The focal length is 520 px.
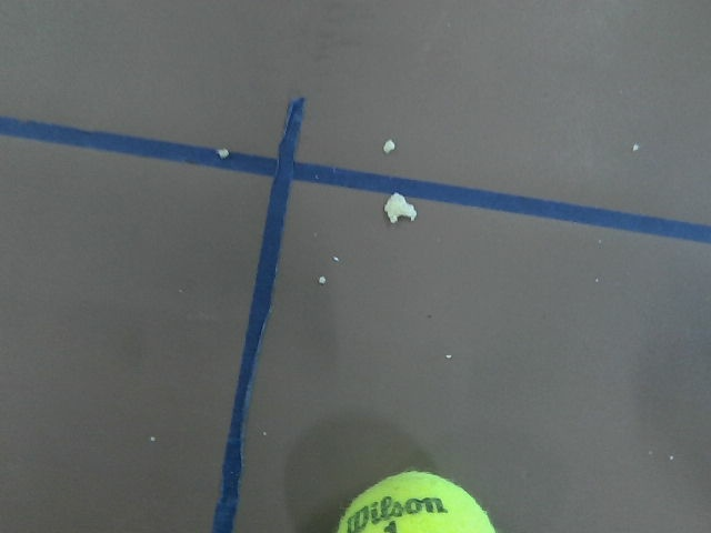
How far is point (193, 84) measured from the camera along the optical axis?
268mm

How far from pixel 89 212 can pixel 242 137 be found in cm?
8.4

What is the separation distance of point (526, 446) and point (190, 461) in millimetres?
163

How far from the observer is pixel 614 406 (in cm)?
26.3

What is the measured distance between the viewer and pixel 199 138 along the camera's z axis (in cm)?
26.5

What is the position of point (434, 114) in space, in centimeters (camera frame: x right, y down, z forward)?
(4.2, -8.3, 27.6)

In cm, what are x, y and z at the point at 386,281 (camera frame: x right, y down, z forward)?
(1.5, 0.6, 26.2)

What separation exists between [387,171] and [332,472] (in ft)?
0.501

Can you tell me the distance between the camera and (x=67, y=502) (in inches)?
9.33

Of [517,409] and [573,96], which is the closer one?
[517,409]

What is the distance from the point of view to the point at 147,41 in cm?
26.9

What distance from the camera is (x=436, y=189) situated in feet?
0.888

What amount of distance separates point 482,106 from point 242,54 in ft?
0.428

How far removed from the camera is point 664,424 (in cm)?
26.4

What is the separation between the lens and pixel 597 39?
0.290 meters

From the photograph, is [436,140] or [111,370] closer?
[111,370]

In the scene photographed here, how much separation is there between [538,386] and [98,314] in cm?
22.0

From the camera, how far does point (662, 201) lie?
0.280 m

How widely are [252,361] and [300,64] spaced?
0.513 ft

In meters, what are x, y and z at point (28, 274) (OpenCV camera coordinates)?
(-0.158, 0.003, 0.249)

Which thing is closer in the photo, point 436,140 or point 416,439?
point 416,439
